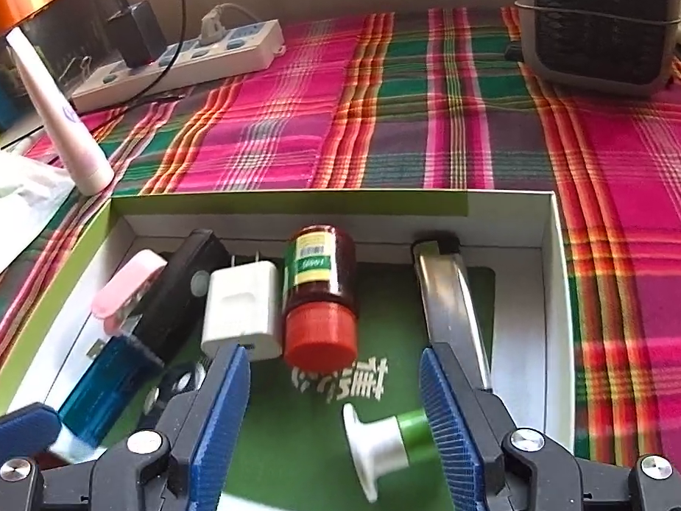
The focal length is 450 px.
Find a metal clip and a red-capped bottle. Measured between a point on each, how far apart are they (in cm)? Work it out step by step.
Metal clip: at (445, 291), depth ~ 18.2 cm
Red-capped bottle: at (319, 295), depth ~ 17.3 cm
Gap across the image ~ 5.1 cm
Depth gap = 18.2 - 17.3 = 0.9 cm
Distance = sqrt(gap across the image**2 + depth gap**2) = sqrt(5.1**2 + 0.9**2) = 5.2 cm
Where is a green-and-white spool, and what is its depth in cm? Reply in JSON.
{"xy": [386, 442], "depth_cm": 13.1}
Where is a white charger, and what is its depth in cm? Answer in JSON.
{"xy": [242, 310], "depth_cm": 18.8}
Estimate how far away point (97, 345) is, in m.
0.204
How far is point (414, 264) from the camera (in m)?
0.209
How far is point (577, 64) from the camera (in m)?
0.264
